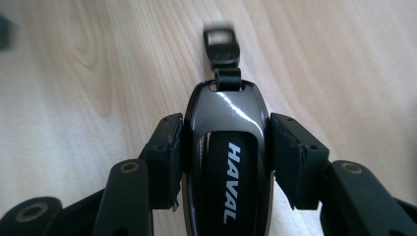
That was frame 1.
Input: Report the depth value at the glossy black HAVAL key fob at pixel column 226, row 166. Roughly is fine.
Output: Approximately 82 millimeters
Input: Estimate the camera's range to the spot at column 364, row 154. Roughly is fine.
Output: Approximately 135 millimeters
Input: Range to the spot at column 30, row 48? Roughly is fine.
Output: Approximately 150 millimeters
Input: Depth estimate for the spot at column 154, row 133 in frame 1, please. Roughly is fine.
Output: Approximately 80 millimeters
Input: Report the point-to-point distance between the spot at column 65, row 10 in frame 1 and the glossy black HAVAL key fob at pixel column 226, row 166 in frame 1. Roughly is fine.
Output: Approximately 164 millimeters
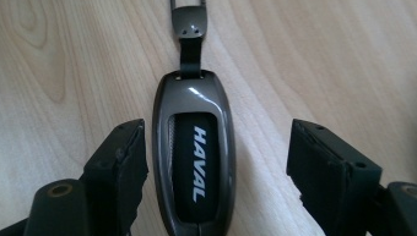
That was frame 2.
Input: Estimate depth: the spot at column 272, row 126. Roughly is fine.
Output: Approximately 151 millimeters
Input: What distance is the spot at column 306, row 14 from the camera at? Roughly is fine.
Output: Approximately 166 millimeters
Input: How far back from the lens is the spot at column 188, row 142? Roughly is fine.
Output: Approximately 130 millimeters
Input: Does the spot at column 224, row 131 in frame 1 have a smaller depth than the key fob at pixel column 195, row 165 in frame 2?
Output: Yes
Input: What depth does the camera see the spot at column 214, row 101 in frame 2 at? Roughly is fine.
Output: Approximately 132 millimeters
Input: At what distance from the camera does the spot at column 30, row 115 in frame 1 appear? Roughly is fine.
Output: Approximately 142 millimeters
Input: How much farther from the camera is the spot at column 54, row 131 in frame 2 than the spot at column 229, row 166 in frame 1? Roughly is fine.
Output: 62 millimeters
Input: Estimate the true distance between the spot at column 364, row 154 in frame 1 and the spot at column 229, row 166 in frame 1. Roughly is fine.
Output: Approximately 105 millimeters
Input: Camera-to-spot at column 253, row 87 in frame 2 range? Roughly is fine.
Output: Approximately 155 millimeters
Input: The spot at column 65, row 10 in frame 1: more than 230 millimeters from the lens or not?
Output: No
